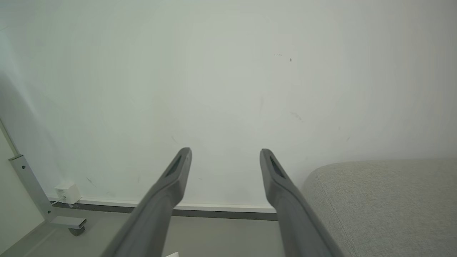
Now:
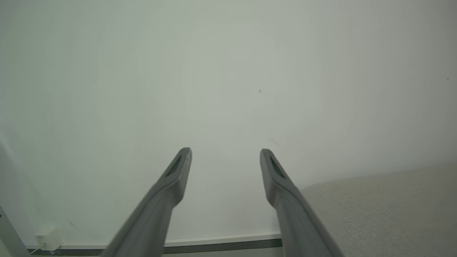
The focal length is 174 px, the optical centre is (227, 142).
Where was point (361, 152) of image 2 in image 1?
[388, 136]
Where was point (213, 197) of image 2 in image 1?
[228, 167]
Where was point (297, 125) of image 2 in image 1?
[325, 101]
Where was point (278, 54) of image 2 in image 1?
[316, 18]
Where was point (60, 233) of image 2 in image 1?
[79, 188]
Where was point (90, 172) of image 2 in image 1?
[109, 132]
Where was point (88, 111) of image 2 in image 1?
[109, 69]
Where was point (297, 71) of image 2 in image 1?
[334, 41]
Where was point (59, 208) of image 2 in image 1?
[78, 164]
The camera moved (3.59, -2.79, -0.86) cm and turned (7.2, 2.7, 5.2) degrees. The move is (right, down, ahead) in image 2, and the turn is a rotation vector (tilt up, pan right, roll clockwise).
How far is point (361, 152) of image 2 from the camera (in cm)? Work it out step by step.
Same point in image 1: (388, 136)
Lens distortion: too large to triangulate
Estimated depth ≈ 54.2 cm
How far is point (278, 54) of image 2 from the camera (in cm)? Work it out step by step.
Same point in image 1: (316, 18)
Lens distortion: too large to triangulate
Estimated depth ≈ 48.6 cm
